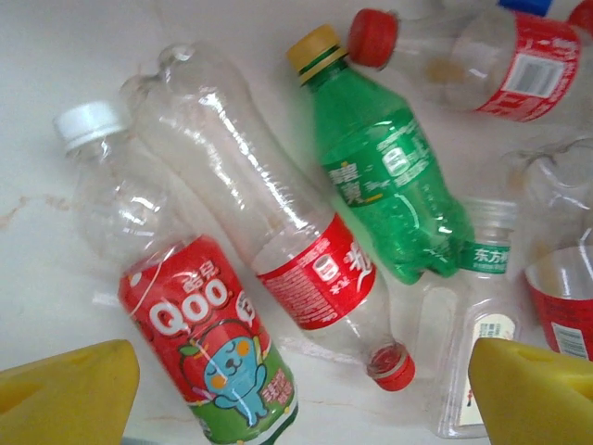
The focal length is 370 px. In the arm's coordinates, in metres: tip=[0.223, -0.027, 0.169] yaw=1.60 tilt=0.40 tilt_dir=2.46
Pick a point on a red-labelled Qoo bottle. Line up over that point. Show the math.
Red-labelled Qoo bottle: at (208, 343)
Where the gripper would land: (248, 257)
Offset right in the image: about -0.023 m
Offset up in the image: about -0.039 m
Image right, in the arm's axes = (cos(yaw), sin(yaw)) = (cos(1.60), sin(1.60)) = (-0.029, 1.000)
Image up, in the arm's axes = (-sin(yaw), cos(yaw)) = (-1.000, -0.029)
Move = offset right * image right + offset up * image up = -0.023 * (-0.029, 1.000) + (-0.039) * (-1.000, -0.029) = (0.040, -0.022) m
Target = tip + move = (0.223, -0.027) + (0.040, -0.022) = (0.263, -0.049) m
Distance to move = sqrt(0.040^2 + (-0.022)^2) = 0.046 m
Lined up before the move (within 0.02 m)? 0.046 >= 0.02, so no
